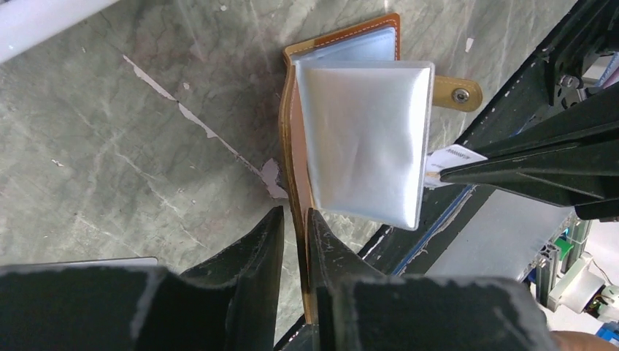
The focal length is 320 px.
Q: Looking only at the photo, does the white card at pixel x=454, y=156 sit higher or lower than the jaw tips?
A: higher
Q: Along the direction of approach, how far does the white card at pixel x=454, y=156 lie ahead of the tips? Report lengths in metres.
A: 0.033 m
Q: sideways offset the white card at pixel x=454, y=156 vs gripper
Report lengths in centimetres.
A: right 8.2 cm
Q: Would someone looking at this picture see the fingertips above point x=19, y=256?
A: yes
